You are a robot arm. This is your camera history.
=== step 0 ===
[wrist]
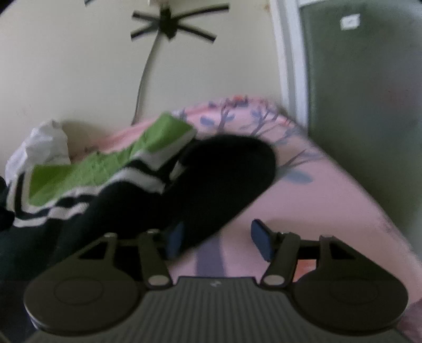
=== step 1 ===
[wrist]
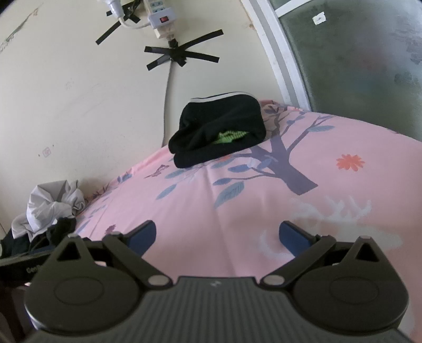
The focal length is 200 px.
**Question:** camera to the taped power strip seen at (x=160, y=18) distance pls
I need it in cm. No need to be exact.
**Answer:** Around 35 cm.

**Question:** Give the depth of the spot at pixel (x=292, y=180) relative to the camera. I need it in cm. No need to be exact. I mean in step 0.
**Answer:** Depth: 21 cm.

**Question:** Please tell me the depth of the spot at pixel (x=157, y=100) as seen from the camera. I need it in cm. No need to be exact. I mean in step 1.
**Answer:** 50 cm from the camera.

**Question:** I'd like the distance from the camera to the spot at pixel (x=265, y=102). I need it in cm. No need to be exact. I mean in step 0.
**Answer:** The spot at pixel (x=265, y=102) sits about 45 cm away.

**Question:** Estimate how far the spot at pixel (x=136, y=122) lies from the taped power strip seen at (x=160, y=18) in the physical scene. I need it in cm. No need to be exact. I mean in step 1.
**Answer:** About 29 cm.

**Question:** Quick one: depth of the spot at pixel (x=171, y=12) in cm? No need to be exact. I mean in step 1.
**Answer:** That's 35 cm.

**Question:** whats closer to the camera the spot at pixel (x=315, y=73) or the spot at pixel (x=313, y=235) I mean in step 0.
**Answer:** The nearer one is the spot at pixel (x=313, y=235).

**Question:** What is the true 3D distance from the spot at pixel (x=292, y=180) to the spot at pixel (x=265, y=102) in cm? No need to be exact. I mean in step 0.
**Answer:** 30 cm or so.

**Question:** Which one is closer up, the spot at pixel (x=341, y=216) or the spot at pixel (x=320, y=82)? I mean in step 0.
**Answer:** The spot at pixel (x=341, y=216) is nearer the lens.

